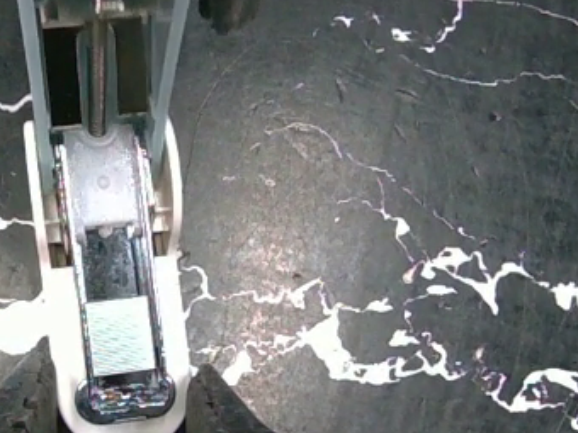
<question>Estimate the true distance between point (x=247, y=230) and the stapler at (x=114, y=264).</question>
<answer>The actual distance between point (x=247, y=230) and the stapler at (x=114, y=264) is close to 0.038m.</answer>
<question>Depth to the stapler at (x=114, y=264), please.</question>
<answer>The z-distance from the camera to the stapler at (x=114, y=264) is 0.131m.</answer>
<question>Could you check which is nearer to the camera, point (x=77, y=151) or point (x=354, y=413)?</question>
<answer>Between point (x=77, y=151) and point (x=354, y=413), the one more in the foreground is point (x=77, y=151).</answer>
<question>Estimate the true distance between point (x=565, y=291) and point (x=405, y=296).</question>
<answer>The vector from point (x=565, y=291) to point (x=405, y=296) has a length of 0.038m.</answer>
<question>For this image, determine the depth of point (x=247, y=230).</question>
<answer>Seen from the camera, point (x=247, y=230) lies at a depth of 0.161m.</answer>
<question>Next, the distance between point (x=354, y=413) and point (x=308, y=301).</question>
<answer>The 3D distance between point (x=354, y=413) and point (x=308, y=301) comes to 0.026m.</answer>
